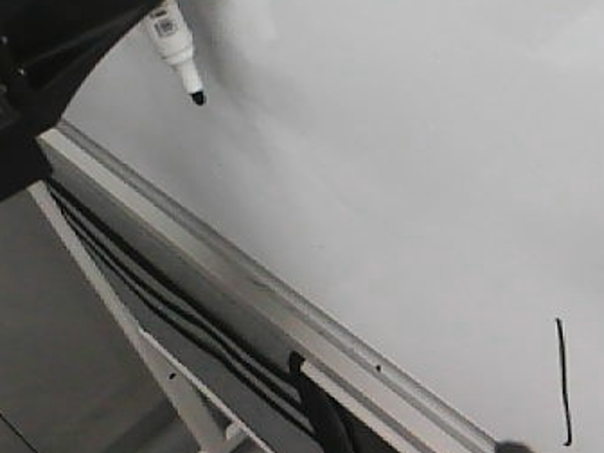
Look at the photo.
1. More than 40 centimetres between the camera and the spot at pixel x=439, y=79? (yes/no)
No.
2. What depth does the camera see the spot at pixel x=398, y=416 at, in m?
0.468 metres.
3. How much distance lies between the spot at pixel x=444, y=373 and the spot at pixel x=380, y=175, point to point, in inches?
4.5 inches.
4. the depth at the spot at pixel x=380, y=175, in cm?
31.2 centimetres.
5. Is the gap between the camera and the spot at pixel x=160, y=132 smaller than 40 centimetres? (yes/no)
No.
